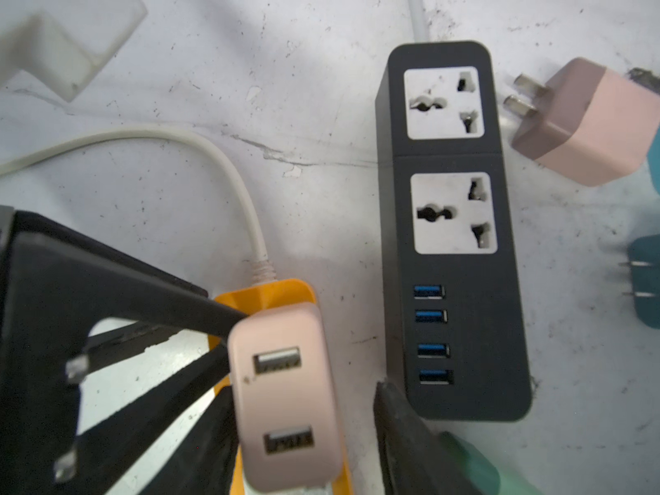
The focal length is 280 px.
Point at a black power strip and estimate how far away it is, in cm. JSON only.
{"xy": [452, 265], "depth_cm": 11.7}
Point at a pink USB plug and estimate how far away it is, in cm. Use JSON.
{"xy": [284, 398], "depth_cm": 7.1}
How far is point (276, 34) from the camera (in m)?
0.178
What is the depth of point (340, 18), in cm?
17.7
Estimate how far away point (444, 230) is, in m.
0.120
